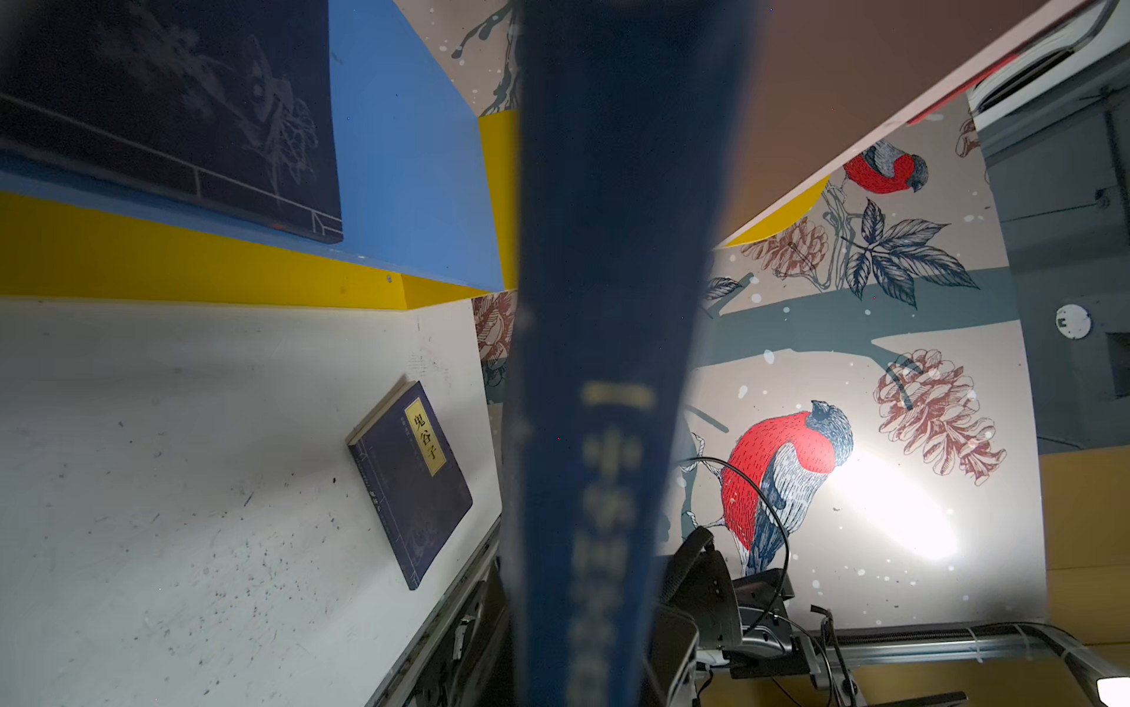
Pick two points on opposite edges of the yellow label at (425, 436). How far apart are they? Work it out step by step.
True size: about 8.9 cm
Edge pixels: (411, 403), (439, 468)
Size in pixels = sqrt((439 - 411)^2 + (468 - 403)^2) = 71 px
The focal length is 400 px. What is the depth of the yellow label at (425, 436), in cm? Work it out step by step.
Distance = focal length * true size / size in pixels = 400 * 8.9 / 71 = 50.1 cm
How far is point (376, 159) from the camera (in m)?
0.251
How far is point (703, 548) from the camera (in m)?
0.291
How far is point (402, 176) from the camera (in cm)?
28.0
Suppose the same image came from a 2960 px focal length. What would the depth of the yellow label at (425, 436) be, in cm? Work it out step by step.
Distance = focal length * true size / size in pixels = 2960 * 8.9 / 71 = 371.0 cm
